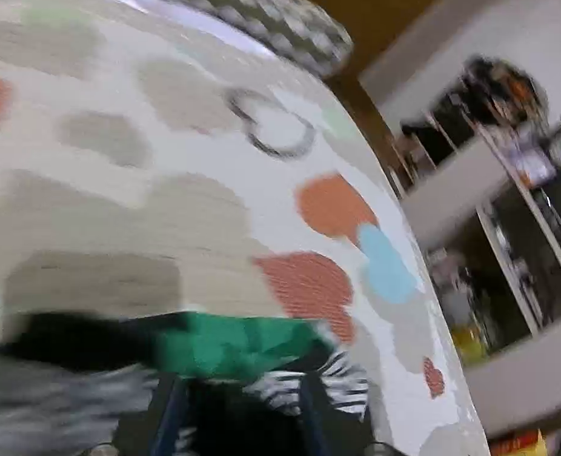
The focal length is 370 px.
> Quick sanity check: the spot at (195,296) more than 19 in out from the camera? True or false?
false
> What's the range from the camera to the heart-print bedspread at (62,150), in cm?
21.7 cm from the camera.
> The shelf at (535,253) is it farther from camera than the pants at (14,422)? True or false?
true
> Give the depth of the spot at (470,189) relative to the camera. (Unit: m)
Its depth is about 1.495 m.
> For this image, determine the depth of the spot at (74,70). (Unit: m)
About 0.270 m from the camera.
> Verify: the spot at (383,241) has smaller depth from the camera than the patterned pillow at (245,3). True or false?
true
